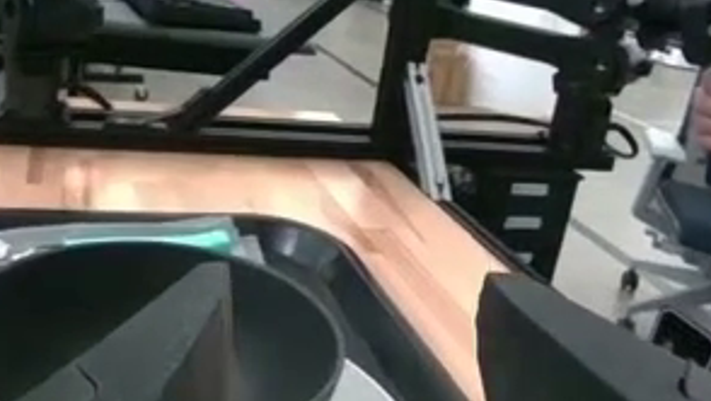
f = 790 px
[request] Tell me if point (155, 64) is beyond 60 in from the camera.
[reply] no
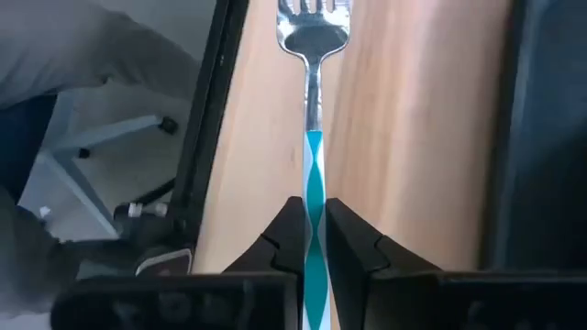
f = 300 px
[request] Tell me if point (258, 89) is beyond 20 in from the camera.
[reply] no
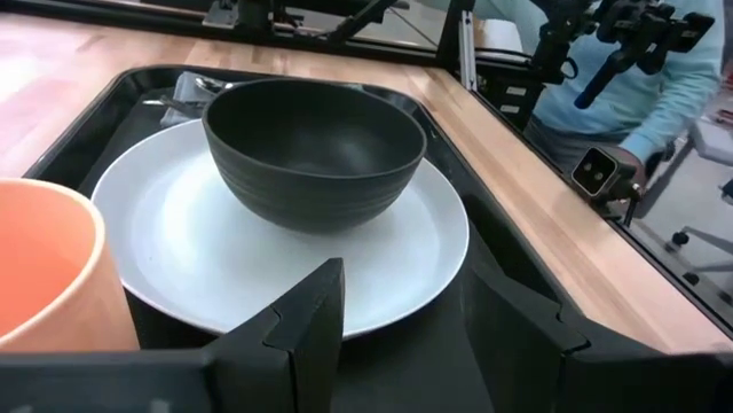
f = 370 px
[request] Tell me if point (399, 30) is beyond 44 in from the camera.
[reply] no
